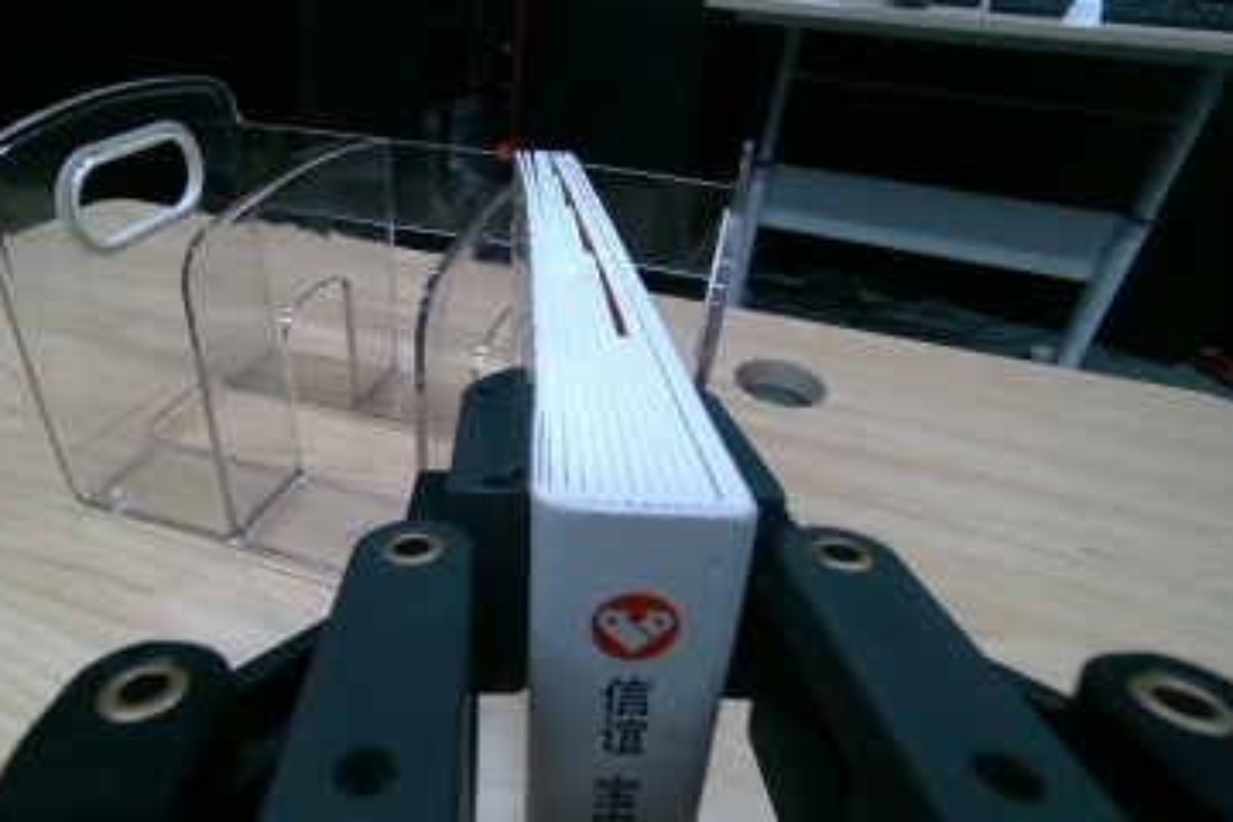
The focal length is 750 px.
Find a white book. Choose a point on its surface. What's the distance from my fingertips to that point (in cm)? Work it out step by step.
Where the fingertips would meet: pixel (581, 454), depth ≈ 11.2 cm
White book: pixel (642, 515), depth ≈ 6.7 cm
Ahead = object depth − fingertip depth = 6.7 − 11.2 = -4.5 cm
Right of the fingertips ≈ 0.2 cm
Down from the fingertips ≈ 0.3 cm
Total distance = √(ahead² + right² + down²) = √((-4.5)² + 0.2² + 0.3²) = 4.5 cm
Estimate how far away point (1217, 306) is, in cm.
171.4
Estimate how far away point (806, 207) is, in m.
1.637
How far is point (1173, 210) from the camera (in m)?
1.644
